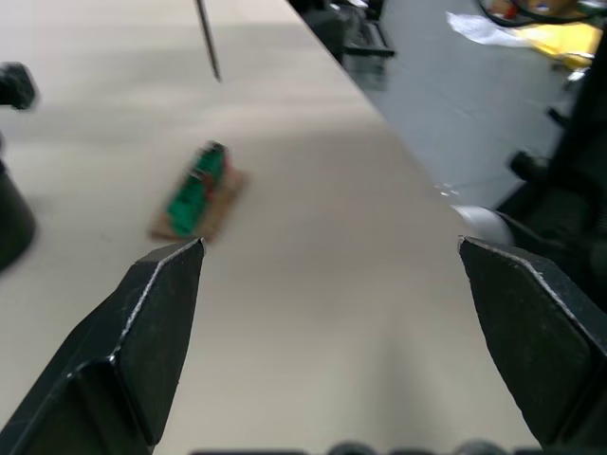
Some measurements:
Is the block seen at (197, 191) less than 10 centimetres out from the lens? Return a boolean. false
So how far away from us is the surface at (223, 213) in this picture? In centimetres, please. Number only. 16.7
Is the camera more than 15 centimetres away from the surface at (174, 266)? Return a boolean. false
Tell me how far into the scene the surface at (504, 204) sits, measured from the camera. In centimetres, please. Number only. 49.0
Is the surface at (152, 406) less than 4 centimetres away from where the picture was taken? Return a boolean. false
If I drew a straight line from the block seen at (197, 191) to the surface at (580, 436), how long would it be? In centimetres, please. Number only. 14.2
